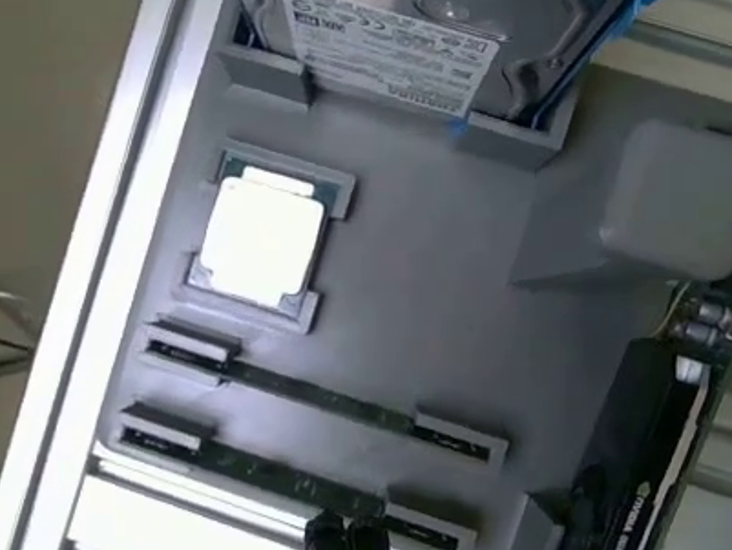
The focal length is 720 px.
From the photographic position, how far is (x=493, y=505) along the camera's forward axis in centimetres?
28.5

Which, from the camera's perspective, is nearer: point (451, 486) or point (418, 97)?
point (418, 97)

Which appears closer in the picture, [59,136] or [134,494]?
[134,494]

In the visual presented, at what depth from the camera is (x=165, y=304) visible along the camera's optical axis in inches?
11.50

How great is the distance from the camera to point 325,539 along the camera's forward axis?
145 mm

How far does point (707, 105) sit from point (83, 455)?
289 mm

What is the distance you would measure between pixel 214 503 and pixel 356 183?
0.146m

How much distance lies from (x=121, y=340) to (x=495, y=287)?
6.12 inches

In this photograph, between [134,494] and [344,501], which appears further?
[134,494]

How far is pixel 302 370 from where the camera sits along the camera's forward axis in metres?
0.289

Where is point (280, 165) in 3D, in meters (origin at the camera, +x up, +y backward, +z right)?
(0.042, -0.284, -0.034)

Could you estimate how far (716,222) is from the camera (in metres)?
0.153

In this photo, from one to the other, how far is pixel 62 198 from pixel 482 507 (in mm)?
1054

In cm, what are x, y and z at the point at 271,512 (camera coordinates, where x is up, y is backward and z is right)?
(-10.0, -29.4, -4.0)

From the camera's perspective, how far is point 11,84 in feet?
3.845

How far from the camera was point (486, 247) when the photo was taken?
291 mm

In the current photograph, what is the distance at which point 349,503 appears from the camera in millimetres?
270

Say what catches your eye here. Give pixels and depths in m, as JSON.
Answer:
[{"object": "bracket", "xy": [533, 541], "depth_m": 0.261}, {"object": "grey holder tray", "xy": [439, 293], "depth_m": 0.291}, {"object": "silver processor chip", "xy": [263, 243], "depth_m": 0.279}, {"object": "hard drive", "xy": [420, 8], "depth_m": 0.193}]
